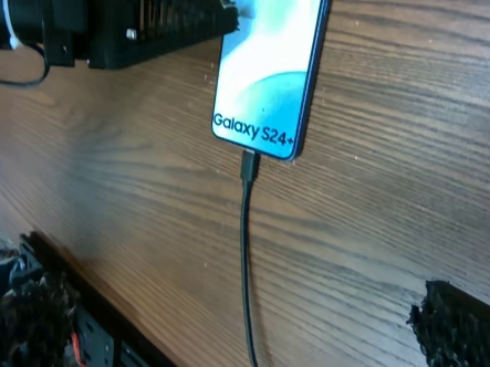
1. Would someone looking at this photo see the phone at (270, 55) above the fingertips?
yes
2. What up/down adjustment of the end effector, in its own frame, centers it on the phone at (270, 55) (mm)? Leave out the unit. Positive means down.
-40
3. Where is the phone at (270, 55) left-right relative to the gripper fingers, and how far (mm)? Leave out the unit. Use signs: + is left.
-11
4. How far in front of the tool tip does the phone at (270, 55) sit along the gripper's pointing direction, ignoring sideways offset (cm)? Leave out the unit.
16.8
